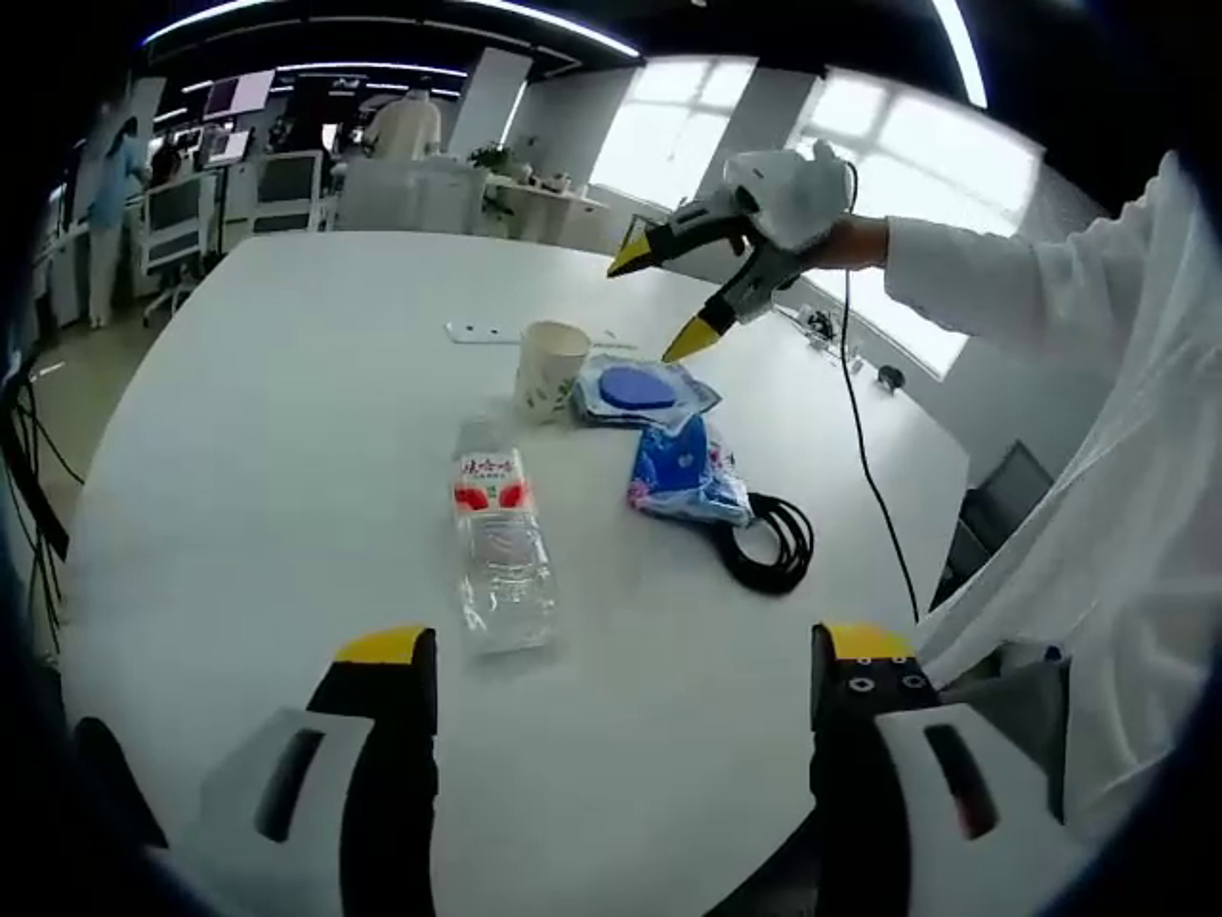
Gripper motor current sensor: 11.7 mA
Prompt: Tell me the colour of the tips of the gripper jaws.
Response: Yellow

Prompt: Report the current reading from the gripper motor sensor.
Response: The gripper motor current reads 11.7 mA.

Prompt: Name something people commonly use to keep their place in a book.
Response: A bookmark

Prompt: What distance is the blue tissue pack located at (682, 474) from the camera at?
Response: 377 millimeters

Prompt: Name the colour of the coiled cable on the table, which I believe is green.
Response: Black

Prompt: Judging by the image, how wide do you think the paper cup located at (548, 365) is?
Response: 51 millimeters

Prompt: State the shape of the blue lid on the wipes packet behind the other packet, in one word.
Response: Oval

Prompt: Looking at this photo, what's the depth of the paper cup located at (548, 365)?
Response: 343 millimeters

